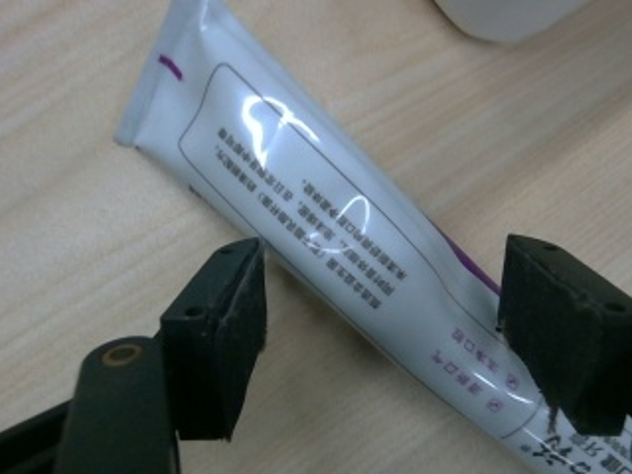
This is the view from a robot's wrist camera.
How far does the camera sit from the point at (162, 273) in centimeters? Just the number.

11

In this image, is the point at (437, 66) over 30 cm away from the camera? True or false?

false

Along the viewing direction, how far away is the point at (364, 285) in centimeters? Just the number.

11

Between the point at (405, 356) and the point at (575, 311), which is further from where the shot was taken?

point at (405, 356)

